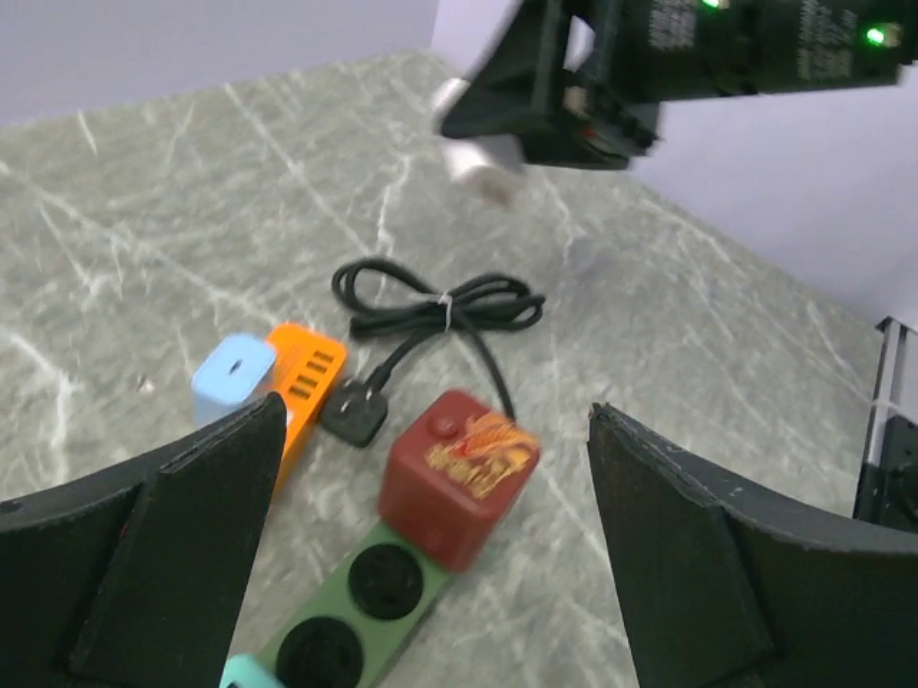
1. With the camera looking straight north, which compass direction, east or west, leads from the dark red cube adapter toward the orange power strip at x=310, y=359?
West
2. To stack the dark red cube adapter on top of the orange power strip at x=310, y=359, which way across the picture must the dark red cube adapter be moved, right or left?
Left
